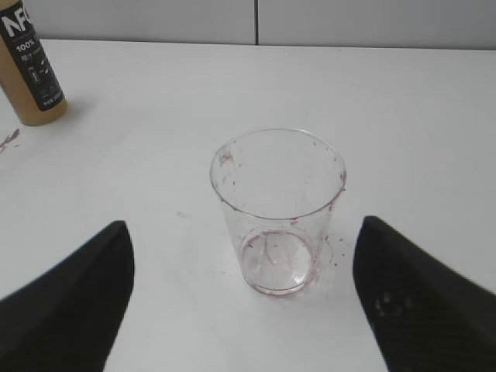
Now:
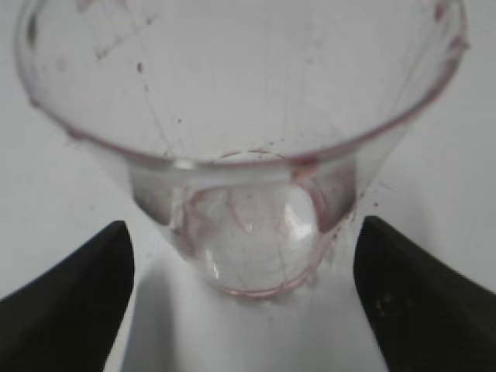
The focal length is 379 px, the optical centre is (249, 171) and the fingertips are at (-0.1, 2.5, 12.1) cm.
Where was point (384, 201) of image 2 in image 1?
[346, 252]
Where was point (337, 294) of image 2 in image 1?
[319, 298]
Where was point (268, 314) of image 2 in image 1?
[284, 304]
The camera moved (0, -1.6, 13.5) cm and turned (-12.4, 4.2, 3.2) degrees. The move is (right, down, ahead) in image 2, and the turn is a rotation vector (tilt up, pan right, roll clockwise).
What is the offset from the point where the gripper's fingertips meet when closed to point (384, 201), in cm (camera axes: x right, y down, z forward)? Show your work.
In image 1: (346, 252)
Lens distortion: small
Corrected for the turn = (346, 252) rotated by (12.4, -4.2, -3.2) degrees = (317, 164)
Shift in x = 317 - 384 = -67 px
Pixels from centre = 317 - 249 = 68 px
Depth = (focal length · move right - pixels from centre · move ahead) / shift = (379 · 0 - 68 · 13.5) / (-67) = (0 - 918) / (-67) = -918 / (-67) = 13.7 cm
Right of the camera = (x - centre x) · depth / focal length = (384 - 249) · 13.7 / 379 = 4.9 cm
Down from the camera = (y - centre y) · depth / focal length = (201 - 171) · 13.7 / 379 = 1.1 cm
From the fingertips = (right, down, depth) - fingertips = (4.9, 1.1, 13.7) - (-0.1, 2.5, 12.1) = (5.0, -1.4, 1.6) cm
Between the fingers? no
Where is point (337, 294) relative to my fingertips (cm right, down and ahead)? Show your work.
In image 1: (319, 298)
Lens distortion: small
Corrected for the turn = (319, 298) rotated by (12.4, -4.2, -3.2) degrees = (292, 208)
Shift in y = 208 - 294 = -86 px
Pixels from centre = 208 - 171 = 37 px
Depth = (focal length · move down - pixels from centre · move ahead) / shift = (379 · (-1.6) - 37 · 13.5) / (-86) = (-606.4 - 499.5) / (-86) = -1105.9 / (-86) = 12.9 cm
Right of the camera = (x - centre x) · depth / focal length = (337 - 249) · 12.9 / 379 = 3.0 cm
Down from the camera = (y - centre y) · depth / focal length = (294 - 171) · 12.9 / 379 = 4.2 cm
From the fingertips = (right, down, depth) - fingertips = (3.0, 4.2, 12.9) - (-0.1, 2.5, 12.1) = (3.1, 1.7, 0.8) cm
Between the fingers? maybe
